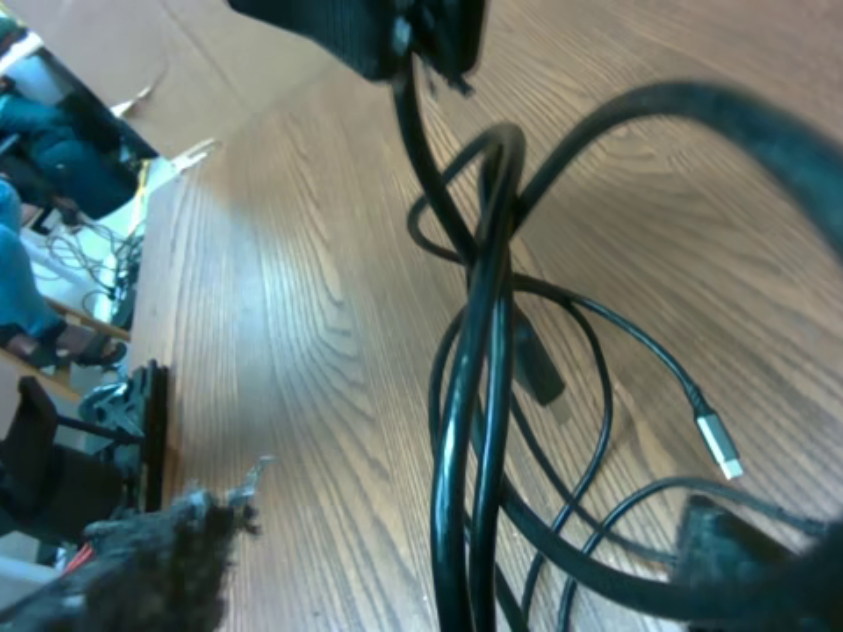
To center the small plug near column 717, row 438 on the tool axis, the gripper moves 0.138 m right and 0.118 m down.
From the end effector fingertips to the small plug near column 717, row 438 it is 0.257 m.
